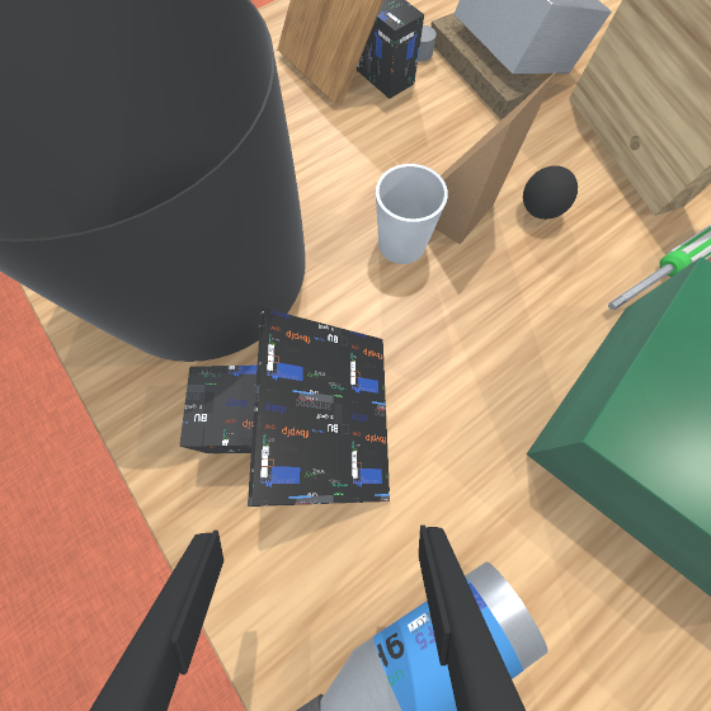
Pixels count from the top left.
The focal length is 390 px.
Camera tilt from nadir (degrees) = 19
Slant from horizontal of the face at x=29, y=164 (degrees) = 88
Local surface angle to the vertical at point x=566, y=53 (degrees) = 0
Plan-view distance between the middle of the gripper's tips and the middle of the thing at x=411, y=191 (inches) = 8
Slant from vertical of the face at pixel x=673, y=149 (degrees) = 0
